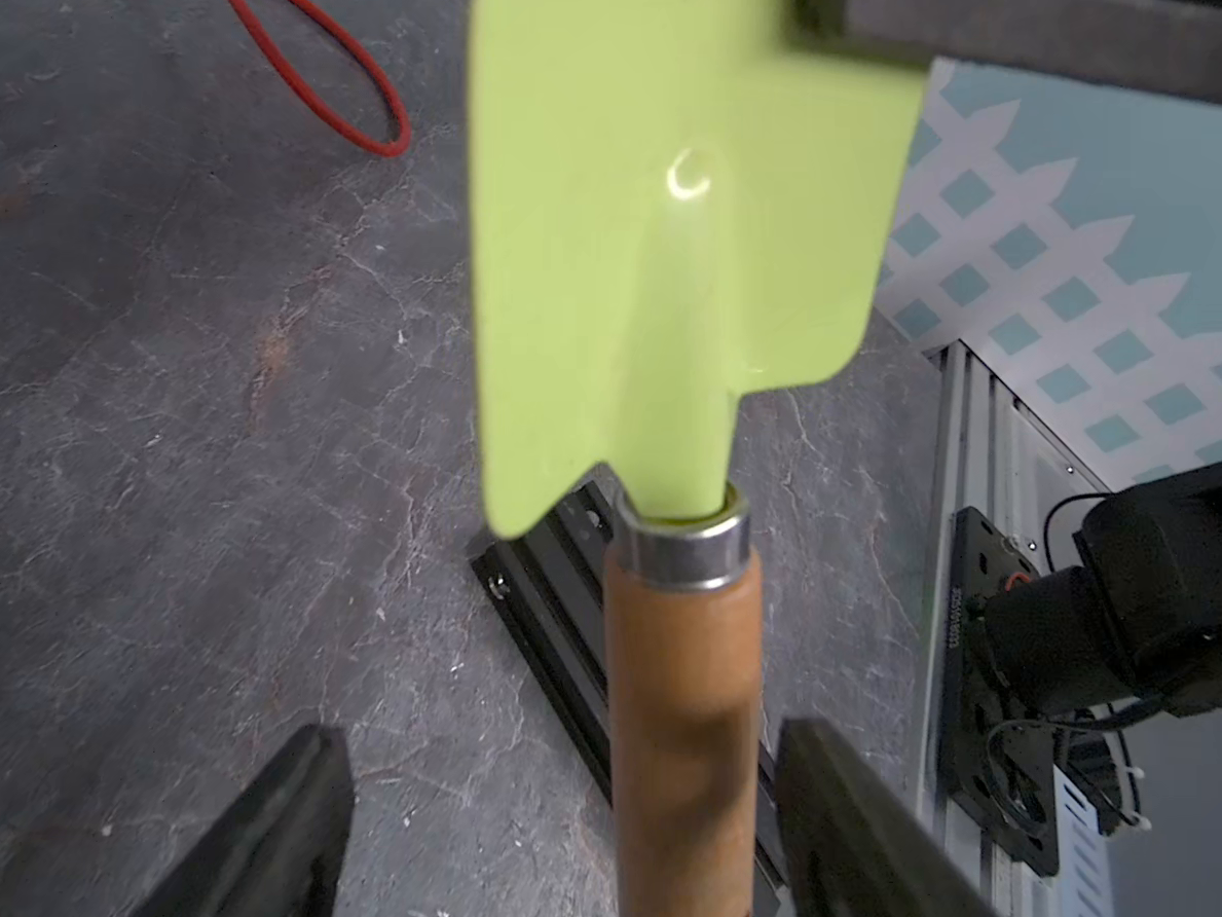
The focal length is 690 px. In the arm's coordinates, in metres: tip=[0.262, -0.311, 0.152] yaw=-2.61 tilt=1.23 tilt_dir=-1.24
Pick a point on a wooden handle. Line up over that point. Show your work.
Wooden handle: pixel (683, 739)
Going straight down, the gripper lands at: (306, 881)
Offset right in the picture ≈ 0.011 m
Offset up in the picture ≈ 0.001 m
Picture right, in the arm's axes = (cos(yaw), sin(yaw)) = (cos(-2.61), sin(-2.61)) = (-0.862, -0.507)
Picture up, in the arm's axes = (-sin(yaw), cos(yaw)) = (0.507, -0.862)
Move = offset right * picture right + offset up * picture up = 0.011 * (-0.862, -0.507) + 0.001 * (0.507, -0.862) = (-0.009, -0.006) m
Target = tip + move = (0.262, -0.311) + (-0.009, -0.006) = (0.253, -0.317) m
Distance to move = sqrt((-0.009)^2 + (-0.006)^2) = 0.011 m
Lined up to begin with (within 0.02 m)? 0.011 < 0.02, so yes
